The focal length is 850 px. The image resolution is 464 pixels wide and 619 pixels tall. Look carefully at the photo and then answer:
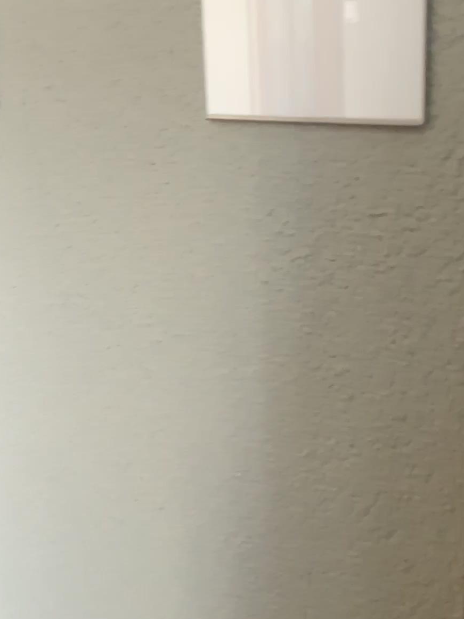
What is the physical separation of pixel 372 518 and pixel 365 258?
0.23m

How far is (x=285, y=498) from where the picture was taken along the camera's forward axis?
31.9 inches

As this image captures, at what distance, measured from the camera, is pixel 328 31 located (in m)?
0.64

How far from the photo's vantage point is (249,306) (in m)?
0.78

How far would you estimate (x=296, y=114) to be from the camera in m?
0.68

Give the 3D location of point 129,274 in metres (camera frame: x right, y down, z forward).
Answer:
(-0.11, -0.04, 0.88)

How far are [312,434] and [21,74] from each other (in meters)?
0.50

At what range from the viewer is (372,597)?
0.77 metres

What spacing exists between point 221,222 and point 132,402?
0.25 metres

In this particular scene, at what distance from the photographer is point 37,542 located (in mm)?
1132

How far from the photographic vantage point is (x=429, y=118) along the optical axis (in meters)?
0.61

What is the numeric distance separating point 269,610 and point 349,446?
223 mm

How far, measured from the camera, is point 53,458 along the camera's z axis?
1.05 m

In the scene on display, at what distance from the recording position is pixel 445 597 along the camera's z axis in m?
0.72

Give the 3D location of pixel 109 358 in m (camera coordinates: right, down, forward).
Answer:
(-0.13, 0.05, 0.93)

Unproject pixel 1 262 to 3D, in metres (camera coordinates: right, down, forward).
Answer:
(-0.28, -0.06, 1.02)
